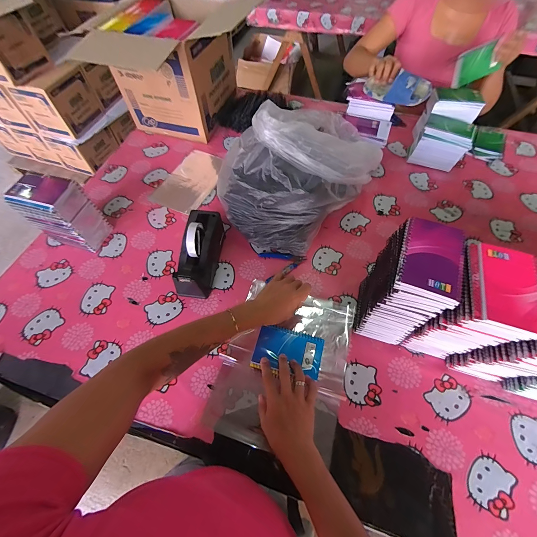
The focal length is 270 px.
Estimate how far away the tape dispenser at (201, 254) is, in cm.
65.1
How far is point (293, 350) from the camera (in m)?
0.532
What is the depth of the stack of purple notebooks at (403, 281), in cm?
50.9
